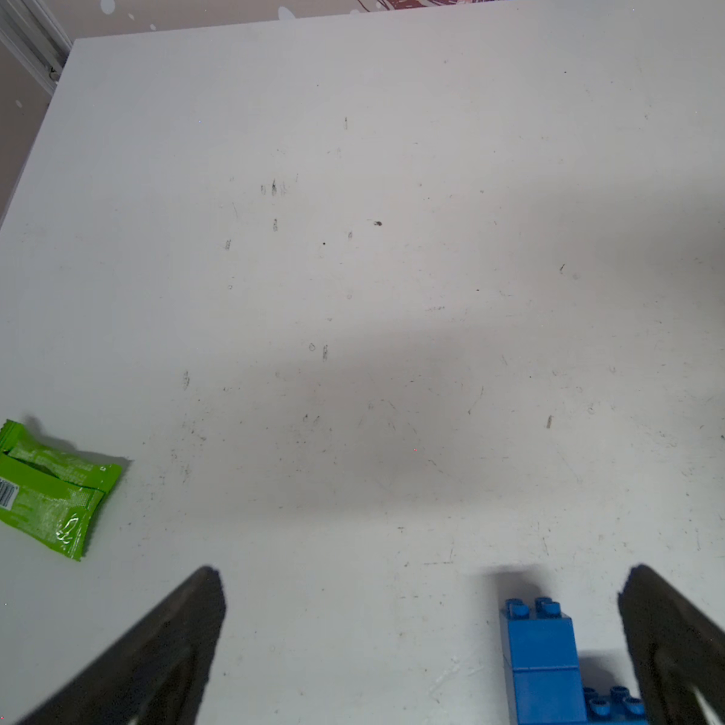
### Work out how far the gripper fingertips are from the green packet located at (41,489). (Unit: meters) Tell me briefly.
The green packet located at (41,489) is located 0.277 meters from the end effector's fingertips.

### Work out how far the gripper fingertips are from the white barcode label located at (0,492). (Unit: meters) Tell me briefly.
The white barcode label located at (0,492) is located 0.298 meters from the end effector's fingertips.

